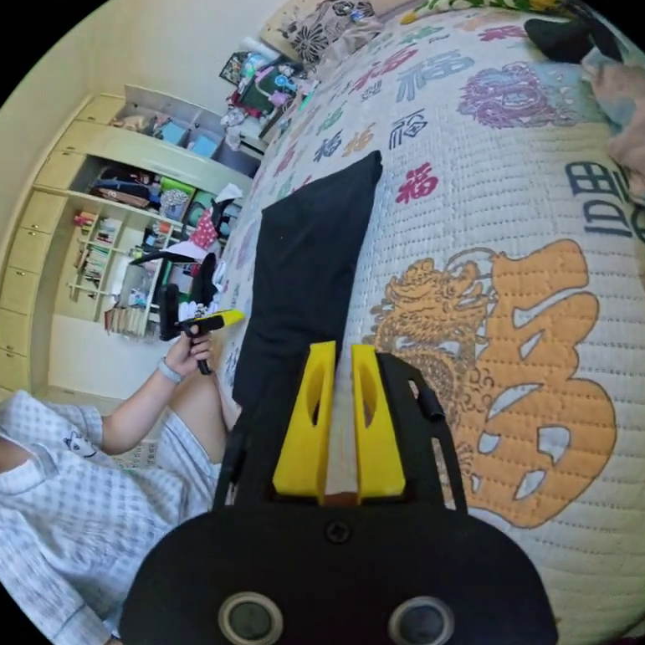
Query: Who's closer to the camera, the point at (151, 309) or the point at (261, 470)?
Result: The point at (261, 470)
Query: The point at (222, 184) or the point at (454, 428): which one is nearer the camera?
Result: The point at (454, 428)
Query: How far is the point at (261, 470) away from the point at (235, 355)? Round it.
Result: 18 inches
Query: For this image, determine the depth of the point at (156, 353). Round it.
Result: 96 inches
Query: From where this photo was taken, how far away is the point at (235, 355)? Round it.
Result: 19 inches
